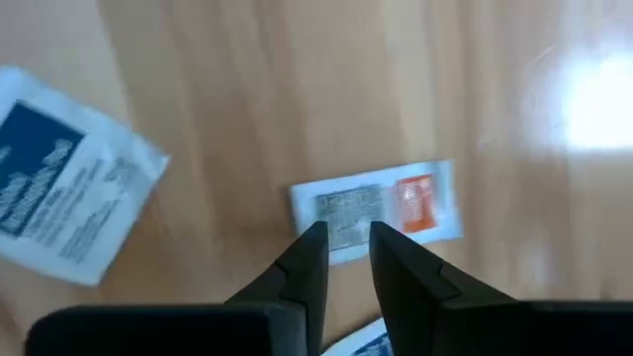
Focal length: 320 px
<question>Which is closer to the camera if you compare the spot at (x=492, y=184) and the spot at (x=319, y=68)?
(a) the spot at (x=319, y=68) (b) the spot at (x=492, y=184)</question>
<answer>(a)</answer>
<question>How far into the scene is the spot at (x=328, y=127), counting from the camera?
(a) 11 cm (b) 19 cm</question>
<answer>(a)</answer>
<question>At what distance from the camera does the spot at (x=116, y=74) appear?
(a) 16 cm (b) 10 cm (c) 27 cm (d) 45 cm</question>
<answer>(b)</answer>
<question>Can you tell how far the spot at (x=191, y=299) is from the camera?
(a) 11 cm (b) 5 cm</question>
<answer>(a)</answer>
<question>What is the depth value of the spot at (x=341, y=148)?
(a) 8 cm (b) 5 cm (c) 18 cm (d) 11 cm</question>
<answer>(d)</answer>
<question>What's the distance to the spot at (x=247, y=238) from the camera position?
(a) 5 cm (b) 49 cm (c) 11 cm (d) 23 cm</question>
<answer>(c)</answer>
